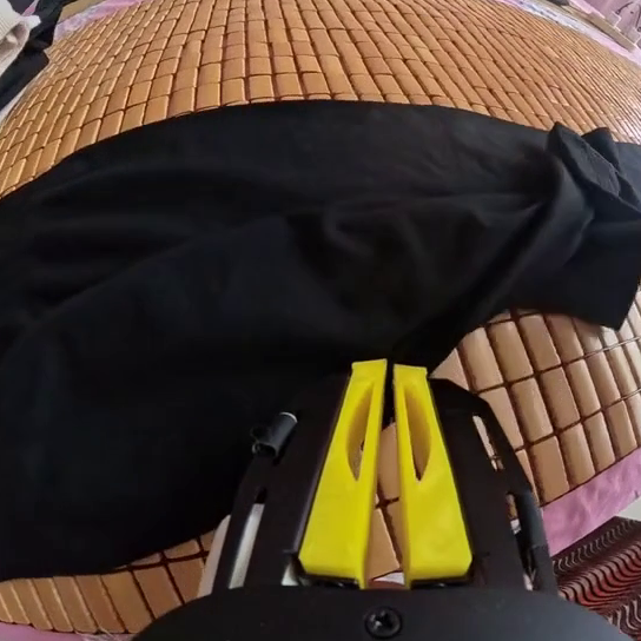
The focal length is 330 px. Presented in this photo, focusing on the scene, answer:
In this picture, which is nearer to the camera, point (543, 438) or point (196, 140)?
point (543, 438)

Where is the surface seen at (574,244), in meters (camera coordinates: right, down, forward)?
(0.185, -0.064, 0.198)

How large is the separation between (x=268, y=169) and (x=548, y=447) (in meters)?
0.269

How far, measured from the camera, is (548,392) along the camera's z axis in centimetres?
18.3

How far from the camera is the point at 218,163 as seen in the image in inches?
8.83

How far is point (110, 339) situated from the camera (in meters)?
0.172

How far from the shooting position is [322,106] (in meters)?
0.267

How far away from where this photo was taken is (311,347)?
190 mm

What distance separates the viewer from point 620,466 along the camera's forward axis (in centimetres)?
16.4

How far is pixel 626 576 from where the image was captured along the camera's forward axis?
0.235m

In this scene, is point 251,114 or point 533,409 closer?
point 533,409

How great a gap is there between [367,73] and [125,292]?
31.7cm

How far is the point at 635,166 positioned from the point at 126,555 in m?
0.657

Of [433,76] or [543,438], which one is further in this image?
[433,76]

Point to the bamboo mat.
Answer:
[323,39]

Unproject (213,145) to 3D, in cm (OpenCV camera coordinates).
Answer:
(-8.5, -13.2, 23.5)

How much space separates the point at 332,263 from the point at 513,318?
12.9 cm

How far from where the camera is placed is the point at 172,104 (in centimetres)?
27.7
